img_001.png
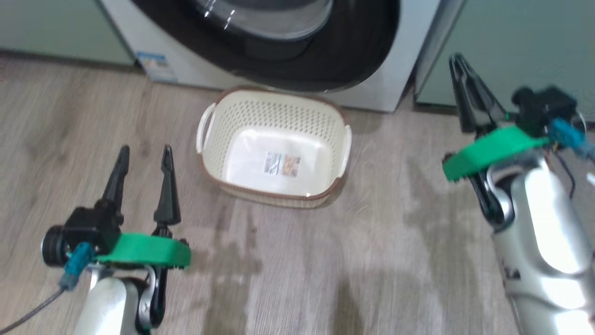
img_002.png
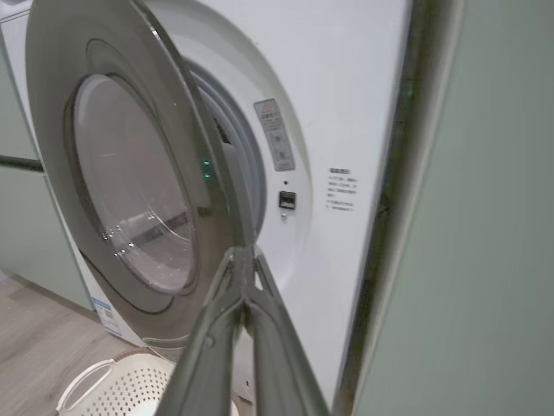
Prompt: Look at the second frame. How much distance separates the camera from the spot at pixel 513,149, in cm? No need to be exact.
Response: 26 cm from the camera.

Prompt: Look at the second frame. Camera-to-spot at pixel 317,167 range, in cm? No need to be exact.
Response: I'd say 31 cm.

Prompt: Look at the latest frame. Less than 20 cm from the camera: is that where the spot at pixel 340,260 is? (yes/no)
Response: No

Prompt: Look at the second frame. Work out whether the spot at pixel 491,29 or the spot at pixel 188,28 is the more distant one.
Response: My answer is the spot at pixel 188,28.

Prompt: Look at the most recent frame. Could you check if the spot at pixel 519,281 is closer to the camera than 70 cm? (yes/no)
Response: Yes

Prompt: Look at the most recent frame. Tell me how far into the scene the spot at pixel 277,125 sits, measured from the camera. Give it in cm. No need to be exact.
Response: 33 cm from the camera.

